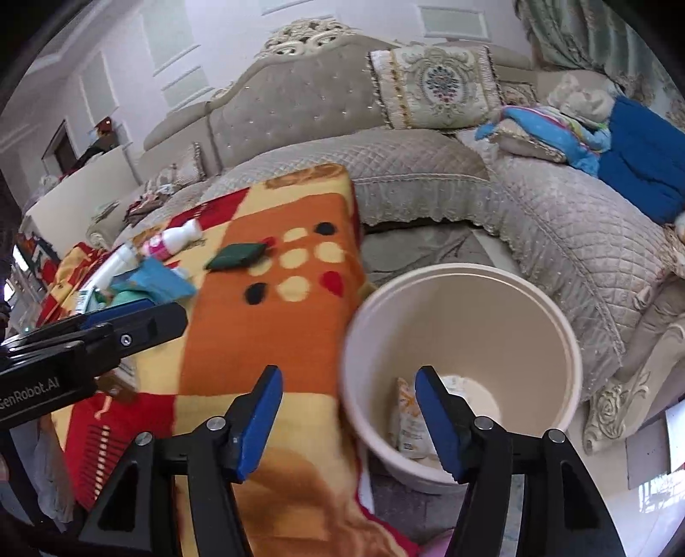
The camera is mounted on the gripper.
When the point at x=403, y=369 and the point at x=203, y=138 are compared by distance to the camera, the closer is the point at x=403, y=369.
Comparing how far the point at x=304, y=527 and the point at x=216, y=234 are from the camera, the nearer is the point at x=304, y=527.
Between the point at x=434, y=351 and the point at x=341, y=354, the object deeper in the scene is the point at x=434, y=351.
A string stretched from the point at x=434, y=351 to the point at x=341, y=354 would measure 25.9 cm.
